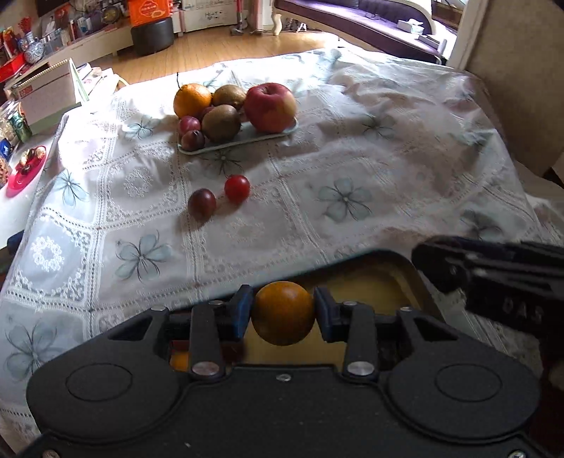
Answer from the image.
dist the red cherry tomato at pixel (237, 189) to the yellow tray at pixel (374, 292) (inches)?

I get 8.2 in.

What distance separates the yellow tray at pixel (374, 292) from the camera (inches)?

Roughly 10.4 in from the viewpoint.

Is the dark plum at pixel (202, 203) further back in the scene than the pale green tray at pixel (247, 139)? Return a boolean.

false

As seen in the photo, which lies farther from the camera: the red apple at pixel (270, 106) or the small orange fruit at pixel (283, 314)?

That would be the red apple.

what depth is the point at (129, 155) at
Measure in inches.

About 14.1 in.

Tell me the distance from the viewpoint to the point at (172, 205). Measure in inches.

The depth is 13.4 in.

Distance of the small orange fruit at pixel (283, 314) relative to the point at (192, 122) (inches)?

13.9 in

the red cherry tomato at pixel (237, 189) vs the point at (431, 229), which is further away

I'd go with the red cherry tomato at pixel (237, 189).

